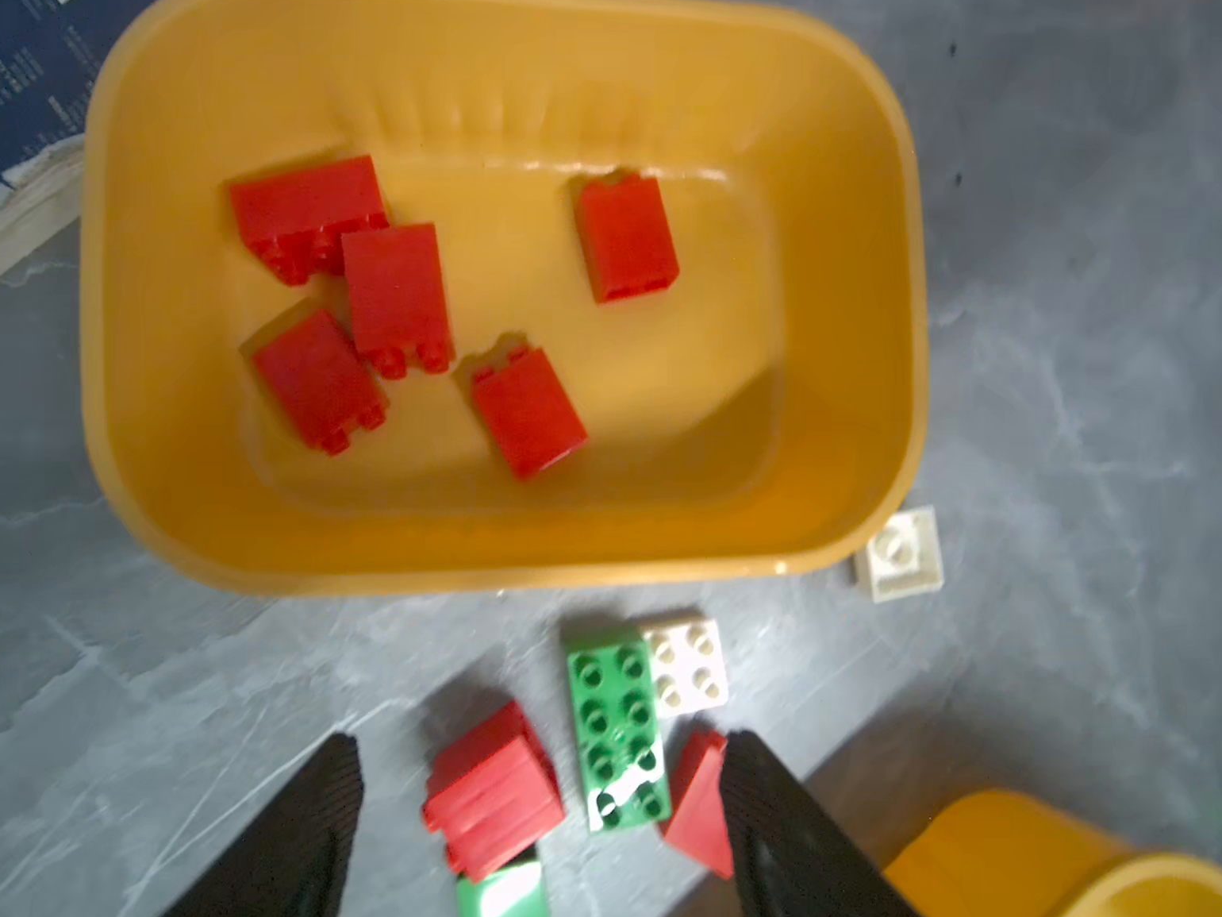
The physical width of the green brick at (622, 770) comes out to 3.1 centimetres.
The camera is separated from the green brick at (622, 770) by 20.0 centimetres.
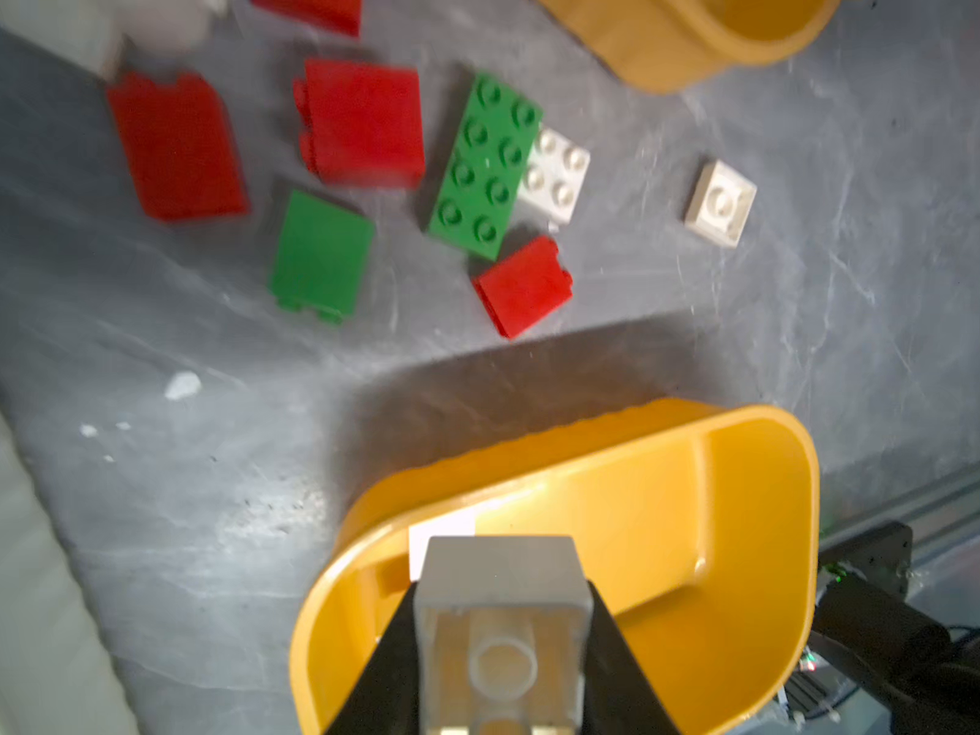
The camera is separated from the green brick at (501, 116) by 17.3 centimetres.
